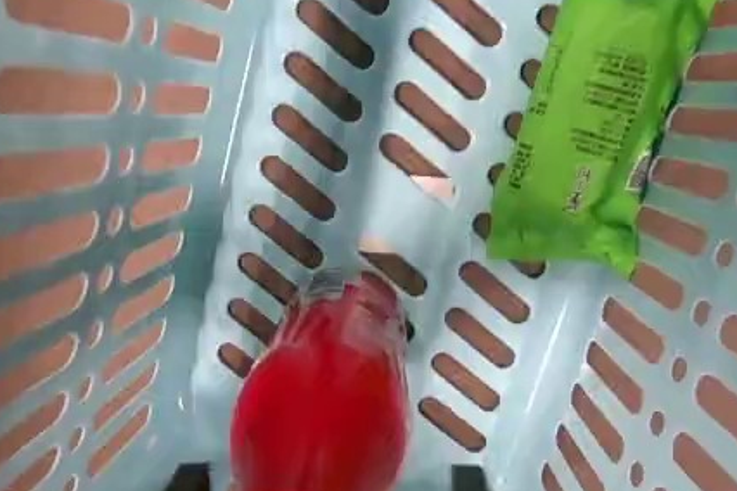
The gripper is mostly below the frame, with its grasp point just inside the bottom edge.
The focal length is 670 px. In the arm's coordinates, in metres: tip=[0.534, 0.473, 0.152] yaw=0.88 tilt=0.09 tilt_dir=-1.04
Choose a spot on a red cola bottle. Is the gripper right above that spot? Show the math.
Red cola bottle: at (319, 443)
Where the gripper would land: (334, 489)
Gap right in the image ≈ -0.004 m
Gap up in the image ≈ 0.011 m
Image right, in the arm's axes = (cos(yaw), sin(yaw)) = (cos(0.88), sin(0.88)) = (0.637, 0.771)
Image up, in the arm's axes = (-sin(yaw), cos(yaw)) = (-0.771, 0.637)
Move = gap right × image right + gap up × image up = -0.004 × (0.637, 0.771) + 0.011 × (-0.771, 0.637) = (-0.011, 0.004) m
New position = tip + move = (0.534, 0.473) + (-0.011, 0.004) = (0.523, 0.477) m
Length of the move = √((-0.011)² + 0.004²) = 0.012 m
Lined up (within 0.02 m)? 0.012 < 0.02, so yes
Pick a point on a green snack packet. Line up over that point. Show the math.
Green snack packet: at (602, 104)
Where the gripper would land: (334, 489)
Gap right in the image ≈ 0.085 m
Gap up in the image ≈ 0.089 m
Image right, in the arm's axes = (cos(yaw), sin(yaw)) = (cos(0.88), sin(0.88)) = (0.637, 0.771)
Image up, in the arm's axes = (-sin(yaw), cos(yaw)) = (-0.771, 0.637)
Move = gap right × image right + gap up × image up = 0.085 × (0.637, 0.771) + 0.089 × (-0.771, 0.637) = (-0.014, 0.122) m
New position = tip + move = (0.534, 0.473) + (-0.014, 0.122) = (0.520, 0.595) m
Length of the move = √((-0.014)² + 0.122²) = 0.123 m
Already lined up (within 0.02 m)? 0.123 ≥ 0.02, so no
